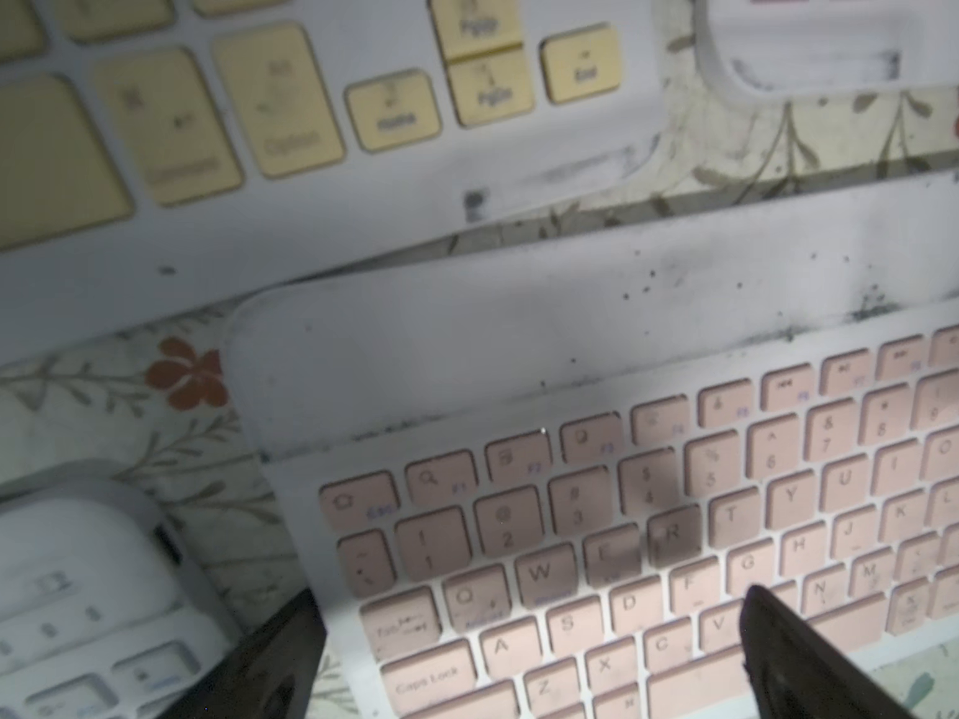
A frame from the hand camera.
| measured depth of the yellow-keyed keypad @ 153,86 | 0.061 m |
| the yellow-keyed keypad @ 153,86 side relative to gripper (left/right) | left |
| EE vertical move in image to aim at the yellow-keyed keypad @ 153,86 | up |
